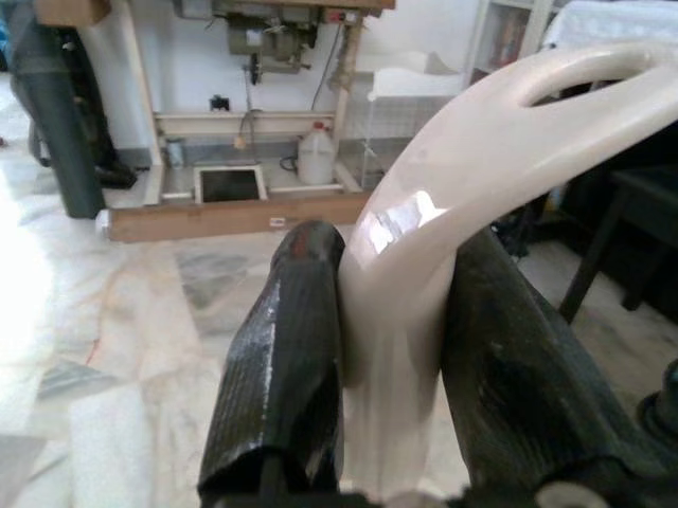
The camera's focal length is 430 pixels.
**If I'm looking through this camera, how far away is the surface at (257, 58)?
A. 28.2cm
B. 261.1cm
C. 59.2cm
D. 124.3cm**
D.

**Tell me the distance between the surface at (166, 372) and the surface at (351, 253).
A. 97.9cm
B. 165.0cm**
A.

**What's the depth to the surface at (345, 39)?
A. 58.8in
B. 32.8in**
A.

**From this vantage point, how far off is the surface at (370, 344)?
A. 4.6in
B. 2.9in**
B.

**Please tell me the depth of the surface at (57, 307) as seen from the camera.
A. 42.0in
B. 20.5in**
A.

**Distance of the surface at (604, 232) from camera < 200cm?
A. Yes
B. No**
A.

